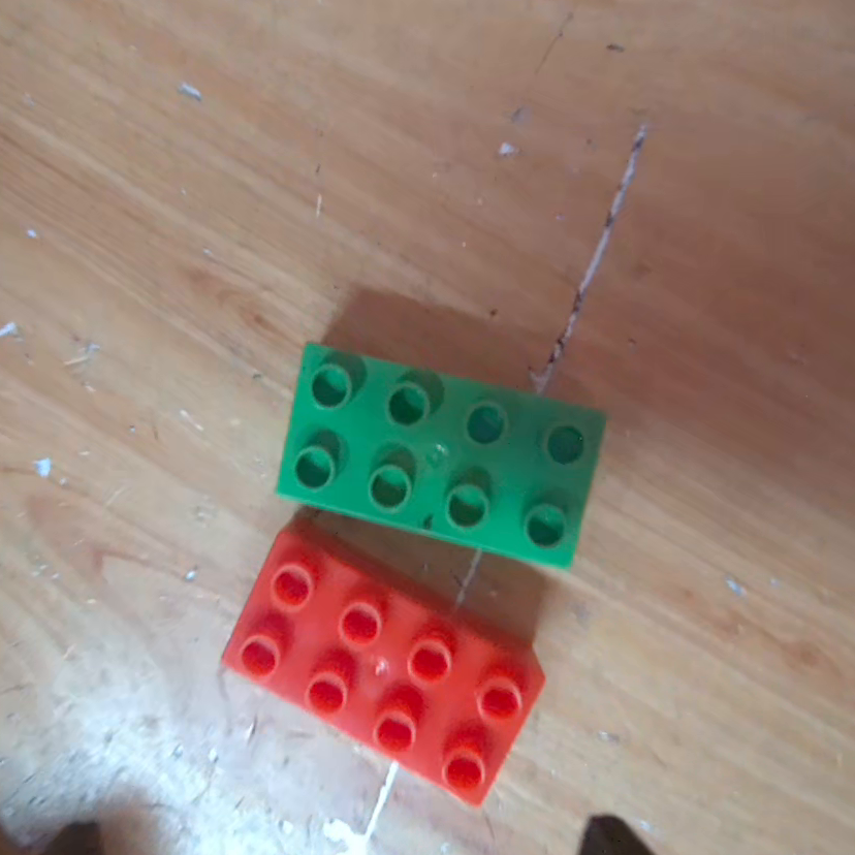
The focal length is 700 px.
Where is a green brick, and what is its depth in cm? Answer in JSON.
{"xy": [441, 454], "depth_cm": 14.7}
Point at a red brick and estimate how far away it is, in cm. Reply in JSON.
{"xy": [384, 682], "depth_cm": 15.1}
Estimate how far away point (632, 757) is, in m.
0.166
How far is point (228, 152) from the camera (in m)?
0.166
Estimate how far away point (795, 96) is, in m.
0.150
